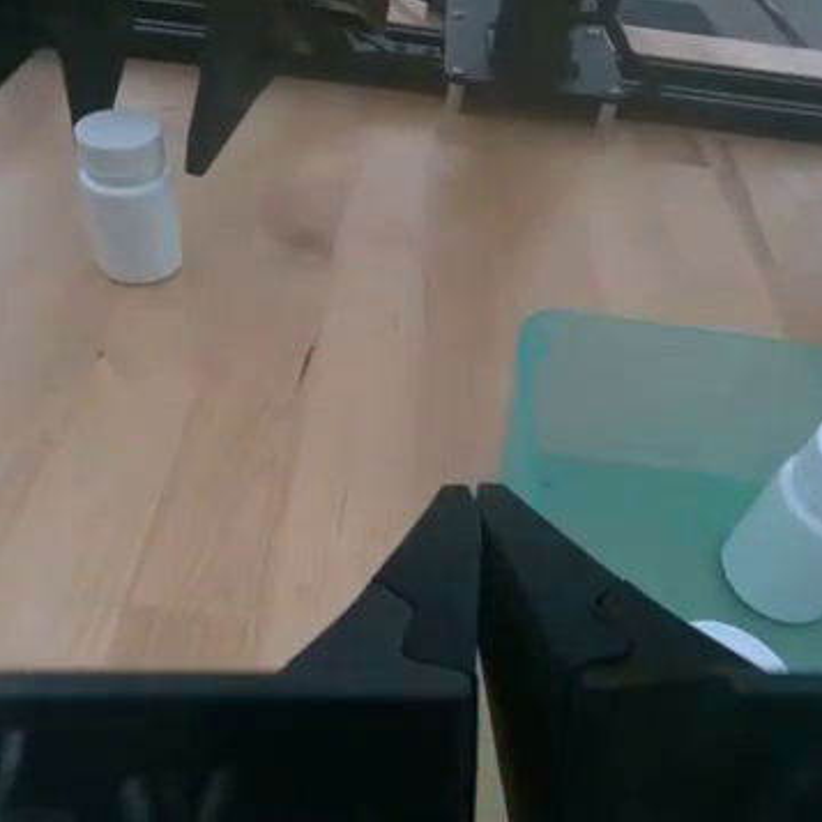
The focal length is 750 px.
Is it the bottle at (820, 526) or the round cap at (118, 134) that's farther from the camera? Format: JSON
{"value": "round cap"}
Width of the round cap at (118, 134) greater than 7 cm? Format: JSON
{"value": false}
